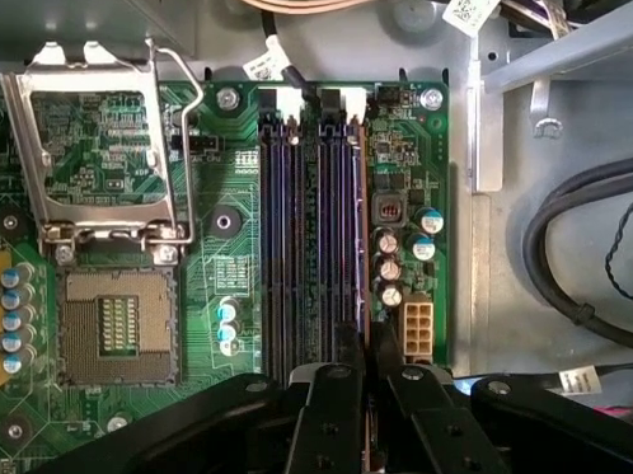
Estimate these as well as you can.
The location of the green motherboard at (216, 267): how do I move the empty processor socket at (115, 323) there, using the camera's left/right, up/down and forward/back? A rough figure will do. Right: 4 cm, up: 2 cm, forward: 0 cm.
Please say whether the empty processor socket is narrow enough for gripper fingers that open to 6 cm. Yes.
